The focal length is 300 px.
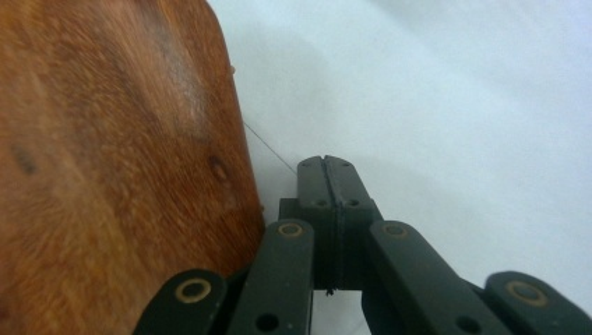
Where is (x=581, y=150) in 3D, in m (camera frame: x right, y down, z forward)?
(0.114, -0.007, 0.120)

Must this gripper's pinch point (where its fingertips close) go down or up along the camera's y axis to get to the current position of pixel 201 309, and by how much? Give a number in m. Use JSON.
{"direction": "down", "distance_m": 0.016}

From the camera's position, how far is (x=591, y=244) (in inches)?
4.56

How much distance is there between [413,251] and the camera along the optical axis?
2.52 inches

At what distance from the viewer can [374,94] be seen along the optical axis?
12.3 cm

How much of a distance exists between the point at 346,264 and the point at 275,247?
23 mm

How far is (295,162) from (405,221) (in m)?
0.049

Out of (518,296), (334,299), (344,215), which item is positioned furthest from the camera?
(334,299)

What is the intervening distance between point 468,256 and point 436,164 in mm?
37

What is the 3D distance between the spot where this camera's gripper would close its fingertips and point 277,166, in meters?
0.020

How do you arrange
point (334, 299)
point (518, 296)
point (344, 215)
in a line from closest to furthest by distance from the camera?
point (518, 296) → point (344, 215) → point (334, 299)

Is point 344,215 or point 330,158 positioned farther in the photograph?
point 330,158

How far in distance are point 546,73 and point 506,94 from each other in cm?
1.9

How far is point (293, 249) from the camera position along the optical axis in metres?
0.066

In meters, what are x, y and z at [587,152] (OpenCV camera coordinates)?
(0.116, -0.006, 0.120)

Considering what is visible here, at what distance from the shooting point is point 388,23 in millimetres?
127

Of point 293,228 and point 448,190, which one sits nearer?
point 293,228

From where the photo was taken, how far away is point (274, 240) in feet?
0.223

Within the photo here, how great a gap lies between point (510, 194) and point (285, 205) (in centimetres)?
9.3

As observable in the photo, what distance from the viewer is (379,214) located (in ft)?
0.264

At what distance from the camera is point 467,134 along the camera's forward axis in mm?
121

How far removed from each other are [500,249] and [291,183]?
0.278 feet

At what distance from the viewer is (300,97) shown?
0.405 feet

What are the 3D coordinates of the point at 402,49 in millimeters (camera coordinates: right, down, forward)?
(45, -49, 125)

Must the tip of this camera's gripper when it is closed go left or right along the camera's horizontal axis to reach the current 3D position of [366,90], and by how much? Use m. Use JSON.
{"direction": "right", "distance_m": 0.020}

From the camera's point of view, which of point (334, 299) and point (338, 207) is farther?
point (334, 299)

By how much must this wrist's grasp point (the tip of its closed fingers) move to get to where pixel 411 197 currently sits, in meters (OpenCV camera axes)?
(0.037, 0.003, 0.006)
